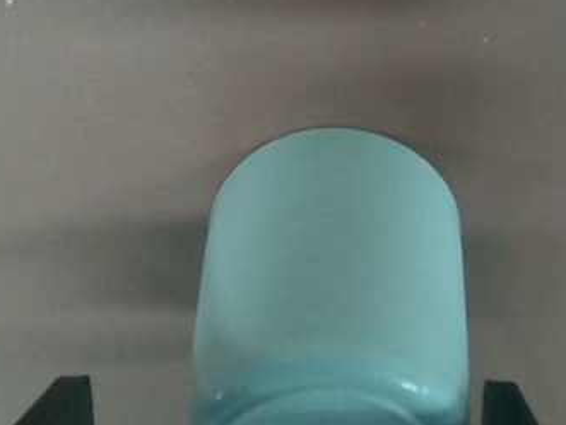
Measured from the camera, the cup at pixel (330, 308) is 13.0 centimetres away.
The segment joining the spot at pixel (507, 142) and the cup at pixel (330, 308) has a length of 8.3 centimetres.
By my estimate, the spot at pixel (130, 23) is 17.5 centimetres from the camera.
